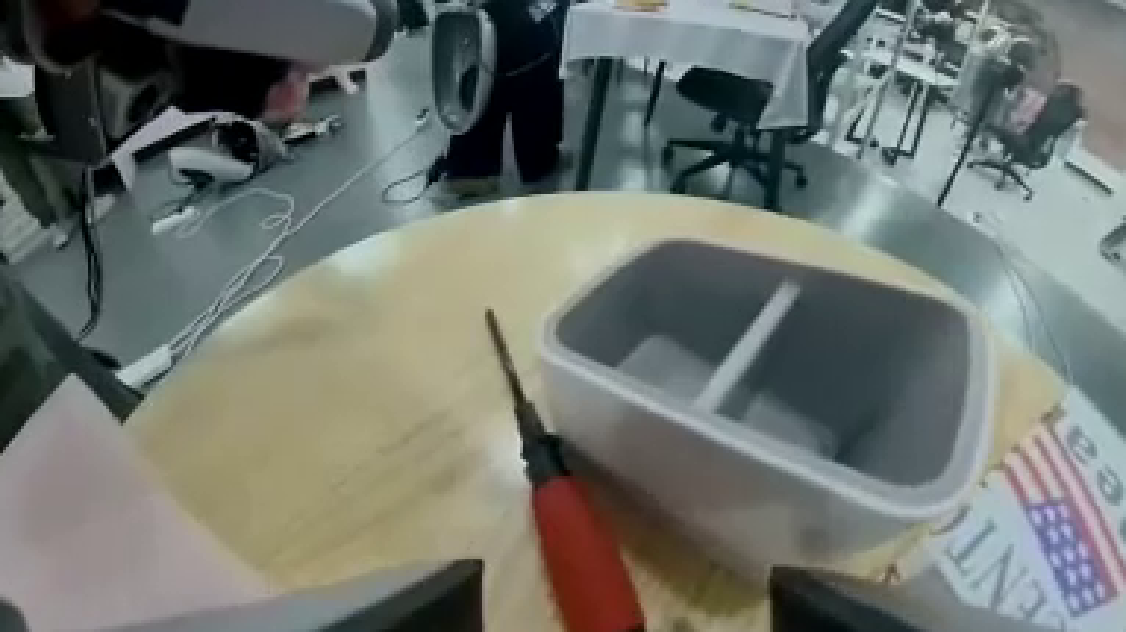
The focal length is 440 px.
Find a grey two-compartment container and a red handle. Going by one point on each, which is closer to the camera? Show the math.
Grey two-compartment container: pixel (807, 413), depth ~ 18.2 cm
Red handle: pixel (592, 586), depth ~ 12.8 cm
Compare the depths: 12.8 < 18.2
Answer: red handle
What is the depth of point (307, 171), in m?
1.865
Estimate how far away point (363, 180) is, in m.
1.808
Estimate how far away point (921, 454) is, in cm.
10.2
